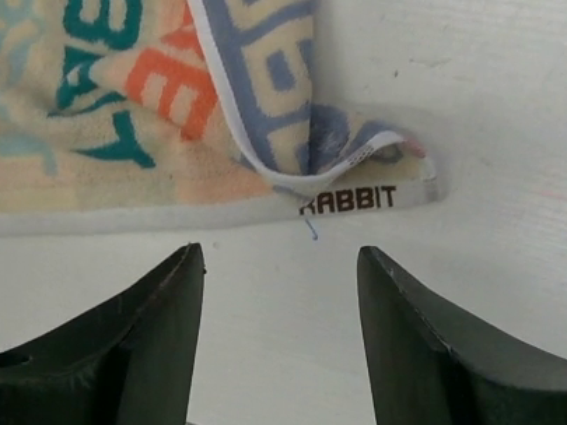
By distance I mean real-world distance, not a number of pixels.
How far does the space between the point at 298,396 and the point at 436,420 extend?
224 millimetres

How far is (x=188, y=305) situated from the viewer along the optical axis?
0.418ft

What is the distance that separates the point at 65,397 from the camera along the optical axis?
2.24 inches

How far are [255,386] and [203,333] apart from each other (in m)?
0.039

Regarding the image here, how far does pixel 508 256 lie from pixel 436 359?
0.180 metres

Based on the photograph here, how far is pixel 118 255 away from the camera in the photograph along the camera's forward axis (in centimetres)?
29.7

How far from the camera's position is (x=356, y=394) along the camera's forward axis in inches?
10.94

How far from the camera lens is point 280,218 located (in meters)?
0.264

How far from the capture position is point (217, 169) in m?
0.265

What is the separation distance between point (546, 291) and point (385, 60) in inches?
4.78

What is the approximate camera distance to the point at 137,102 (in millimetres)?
254

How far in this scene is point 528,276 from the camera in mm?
239

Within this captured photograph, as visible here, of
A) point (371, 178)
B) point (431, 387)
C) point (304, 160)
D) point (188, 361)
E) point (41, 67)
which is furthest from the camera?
point (41, 67)

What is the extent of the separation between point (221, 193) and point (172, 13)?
3.44 inches

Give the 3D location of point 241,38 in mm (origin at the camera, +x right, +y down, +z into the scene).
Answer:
(-18, -74, 231)

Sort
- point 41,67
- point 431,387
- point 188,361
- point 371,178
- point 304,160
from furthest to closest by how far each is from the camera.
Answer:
point 41,67 → point 371,178 → point 304,160 → point 188,361 → point 431,387

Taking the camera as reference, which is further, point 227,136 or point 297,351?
point 297,351

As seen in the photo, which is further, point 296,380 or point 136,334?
point 296,380

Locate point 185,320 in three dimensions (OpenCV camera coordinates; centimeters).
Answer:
(-2.2, 2.4, 12.3)

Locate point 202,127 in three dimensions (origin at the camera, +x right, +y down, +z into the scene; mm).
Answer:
(-35, -37, 239)

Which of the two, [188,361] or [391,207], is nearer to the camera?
[188,361]

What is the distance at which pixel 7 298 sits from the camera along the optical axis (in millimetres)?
327

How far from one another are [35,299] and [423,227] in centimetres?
22.5
